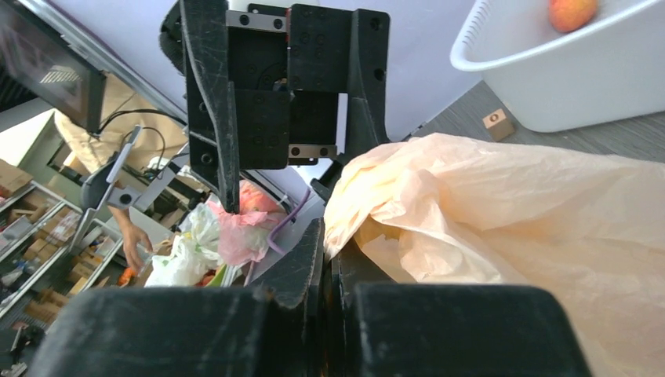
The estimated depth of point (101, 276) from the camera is 352 cm.
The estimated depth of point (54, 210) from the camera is 366 cm.
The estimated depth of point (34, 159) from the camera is 376 cm.
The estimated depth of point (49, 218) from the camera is 359 cm.
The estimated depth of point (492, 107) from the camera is 56 cm.
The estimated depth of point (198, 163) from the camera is 20 cm.
